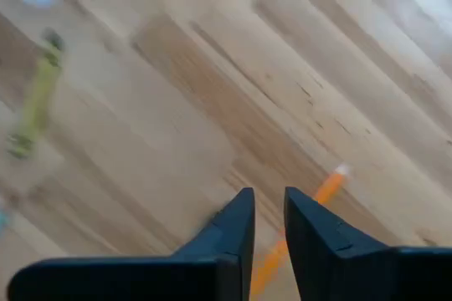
Please find the distance between the orange pencil and the gripper's fingertips. Use meters. Round it. 0.12 m
